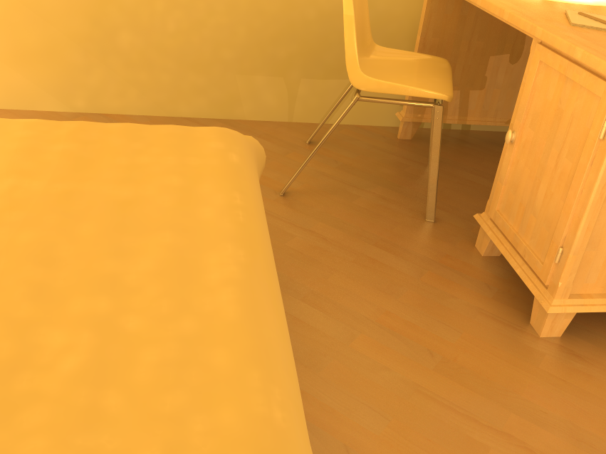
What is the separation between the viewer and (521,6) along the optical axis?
1.90 metres

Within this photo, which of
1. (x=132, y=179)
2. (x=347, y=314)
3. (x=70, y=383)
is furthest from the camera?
(x=347, y=314)

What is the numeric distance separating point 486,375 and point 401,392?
0.23 metres

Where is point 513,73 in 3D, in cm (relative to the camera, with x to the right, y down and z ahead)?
(91, -66, 269)

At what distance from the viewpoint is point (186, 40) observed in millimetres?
2577

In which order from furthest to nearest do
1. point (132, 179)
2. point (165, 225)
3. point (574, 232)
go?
1. point (574, 232)
2. point (132, 179)
3. point (165, 225)

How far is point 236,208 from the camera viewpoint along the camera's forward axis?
123 cm

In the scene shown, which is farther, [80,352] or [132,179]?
[132,179]

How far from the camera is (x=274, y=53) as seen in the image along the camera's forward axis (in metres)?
2.66

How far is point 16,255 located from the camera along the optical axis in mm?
1025

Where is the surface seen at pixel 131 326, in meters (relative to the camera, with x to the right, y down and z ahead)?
(-0.24, 0.14, 0.91)

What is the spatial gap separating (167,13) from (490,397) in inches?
74.8

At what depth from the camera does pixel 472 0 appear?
2024 millimetres

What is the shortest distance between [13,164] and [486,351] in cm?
118

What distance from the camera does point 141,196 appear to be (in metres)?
1.24

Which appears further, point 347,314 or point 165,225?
point 347,314

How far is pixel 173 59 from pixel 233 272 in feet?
5.87

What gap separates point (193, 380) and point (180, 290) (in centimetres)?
19

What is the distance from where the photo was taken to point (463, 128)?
9.78 ft

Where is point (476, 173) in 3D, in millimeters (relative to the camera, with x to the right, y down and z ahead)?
(706, -220, 2557)

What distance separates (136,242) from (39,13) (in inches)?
68.8

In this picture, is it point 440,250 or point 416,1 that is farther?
point 416,1

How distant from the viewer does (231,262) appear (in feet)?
3.50
